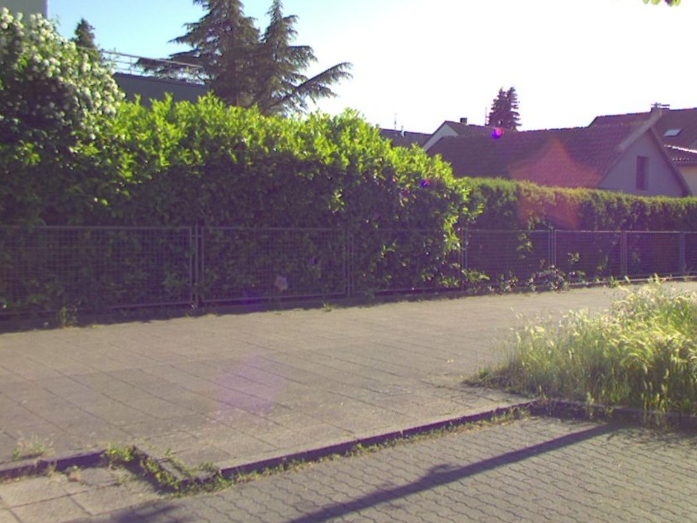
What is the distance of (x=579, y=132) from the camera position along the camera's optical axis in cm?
2790

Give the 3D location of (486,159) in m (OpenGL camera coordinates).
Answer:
(4.94, 3.51, -29.24)

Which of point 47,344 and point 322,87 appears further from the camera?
point 322,87

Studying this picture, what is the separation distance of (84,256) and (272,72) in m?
43.1

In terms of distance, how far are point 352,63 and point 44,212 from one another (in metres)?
43.0

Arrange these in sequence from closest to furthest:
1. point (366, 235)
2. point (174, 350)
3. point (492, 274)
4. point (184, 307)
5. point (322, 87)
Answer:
1. point (174, 350)
2. point (184, 307)
3. point (366, 235)
4. point (492, 274)
5. point (322, 87)

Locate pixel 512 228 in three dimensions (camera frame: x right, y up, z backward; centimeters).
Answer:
(285, 55, -1420)

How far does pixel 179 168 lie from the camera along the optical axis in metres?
9.87

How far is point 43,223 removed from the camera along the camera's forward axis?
939cm

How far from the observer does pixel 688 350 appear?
677 centimetres

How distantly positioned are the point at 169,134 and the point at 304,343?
331 cm

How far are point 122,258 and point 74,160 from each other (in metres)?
1.27

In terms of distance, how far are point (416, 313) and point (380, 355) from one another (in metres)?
3.08

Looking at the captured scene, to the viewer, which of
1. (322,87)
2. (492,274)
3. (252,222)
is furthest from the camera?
(322,87)

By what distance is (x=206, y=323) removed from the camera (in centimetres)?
907

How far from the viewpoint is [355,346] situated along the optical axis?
8.21 metres

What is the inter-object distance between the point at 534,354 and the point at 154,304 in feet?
15.8

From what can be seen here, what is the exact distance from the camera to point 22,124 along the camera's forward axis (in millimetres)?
8590

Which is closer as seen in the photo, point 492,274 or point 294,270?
point 294,270

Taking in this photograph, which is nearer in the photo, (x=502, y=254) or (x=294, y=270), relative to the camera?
(x=294, y=270)

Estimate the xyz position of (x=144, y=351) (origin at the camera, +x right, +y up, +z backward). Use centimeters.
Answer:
(-186, -78, -748)

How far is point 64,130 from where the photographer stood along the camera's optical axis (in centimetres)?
898

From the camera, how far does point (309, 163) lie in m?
11.1
